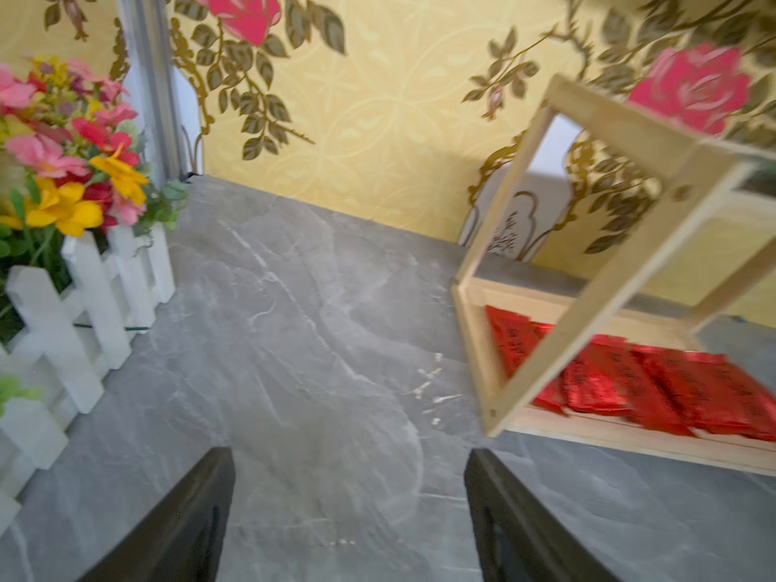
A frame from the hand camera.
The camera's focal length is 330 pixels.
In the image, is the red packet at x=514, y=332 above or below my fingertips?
above
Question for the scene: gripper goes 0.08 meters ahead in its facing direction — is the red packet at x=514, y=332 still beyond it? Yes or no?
yes
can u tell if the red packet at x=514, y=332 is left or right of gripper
right
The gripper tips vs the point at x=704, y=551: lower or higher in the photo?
higher
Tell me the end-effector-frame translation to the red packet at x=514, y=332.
right: 0.164 meters, down: 0.093 meters and forward: 0.196 meters
